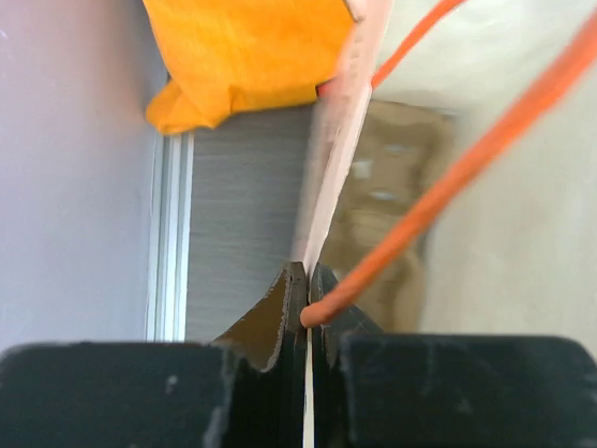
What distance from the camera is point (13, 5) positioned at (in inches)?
12.80

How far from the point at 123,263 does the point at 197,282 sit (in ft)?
0.296

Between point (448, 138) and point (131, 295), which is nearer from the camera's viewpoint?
point (448, 138)

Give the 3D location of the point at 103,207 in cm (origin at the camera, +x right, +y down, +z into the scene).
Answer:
(-19.7, -1.7, 43.3)

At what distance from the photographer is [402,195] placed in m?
0.344

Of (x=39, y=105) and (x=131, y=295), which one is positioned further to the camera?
(x=131, y=295)

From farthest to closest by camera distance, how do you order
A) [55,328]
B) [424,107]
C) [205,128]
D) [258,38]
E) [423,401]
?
1. [205,128]
2. [55,328]
3. [258,38]
4. [424,107]
5. [423,401]

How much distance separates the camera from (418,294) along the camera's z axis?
340mm

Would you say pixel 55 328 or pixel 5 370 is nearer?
pixel 5 370

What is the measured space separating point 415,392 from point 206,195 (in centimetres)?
43.3

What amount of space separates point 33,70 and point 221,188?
0.188 m

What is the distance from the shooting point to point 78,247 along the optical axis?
1.320ft

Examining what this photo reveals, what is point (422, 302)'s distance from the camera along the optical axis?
0.338 m

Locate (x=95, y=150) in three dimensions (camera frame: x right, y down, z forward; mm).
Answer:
(-199, -72, 420)

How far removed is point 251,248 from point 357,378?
15.97 inches

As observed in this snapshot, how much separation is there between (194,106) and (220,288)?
0.604ft

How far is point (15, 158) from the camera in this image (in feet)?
1.091

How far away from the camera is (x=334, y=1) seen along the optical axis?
0.313 meters

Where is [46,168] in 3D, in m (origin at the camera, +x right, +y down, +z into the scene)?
(-0.213, -0.047, 0.361)

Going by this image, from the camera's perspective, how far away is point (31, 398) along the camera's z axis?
0.032 metres

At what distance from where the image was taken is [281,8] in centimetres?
32.8

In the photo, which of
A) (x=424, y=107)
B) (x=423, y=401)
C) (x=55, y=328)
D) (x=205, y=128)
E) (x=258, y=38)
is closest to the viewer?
(x=423, y=401)

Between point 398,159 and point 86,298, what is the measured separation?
0.322m
